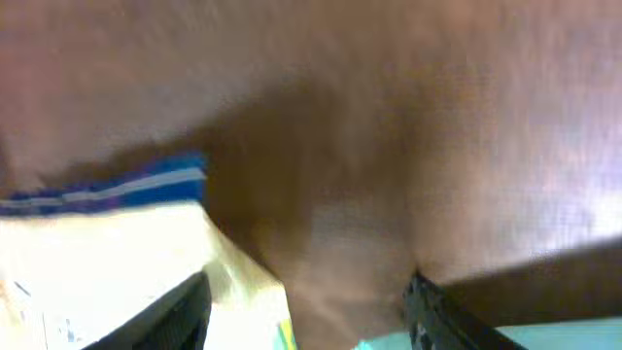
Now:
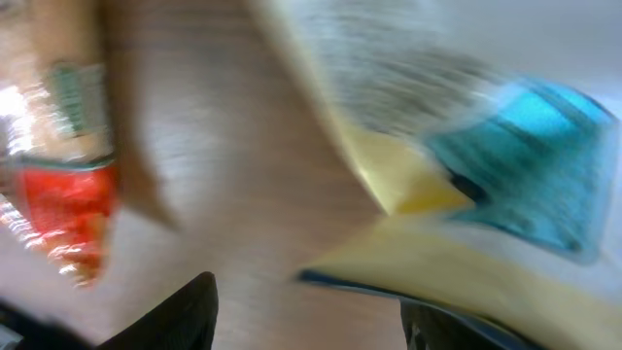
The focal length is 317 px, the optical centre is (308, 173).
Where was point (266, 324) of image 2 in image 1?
out of view
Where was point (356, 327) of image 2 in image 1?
out of view
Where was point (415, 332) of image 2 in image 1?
on the gripper
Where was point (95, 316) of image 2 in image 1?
out of view
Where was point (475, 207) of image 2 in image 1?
out of view
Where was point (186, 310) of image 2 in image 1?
on the gripper
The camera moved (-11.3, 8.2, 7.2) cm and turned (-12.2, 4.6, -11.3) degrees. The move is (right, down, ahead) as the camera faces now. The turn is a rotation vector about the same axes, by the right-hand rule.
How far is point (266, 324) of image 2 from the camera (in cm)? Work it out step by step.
Match in image 1: out of view, so can't triangulate
Depth ≈ 18.6 cm
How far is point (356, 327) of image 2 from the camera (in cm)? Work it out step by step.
Match in image 1: out of view, so can't triangulate
Depth ≈ 15.8 cm
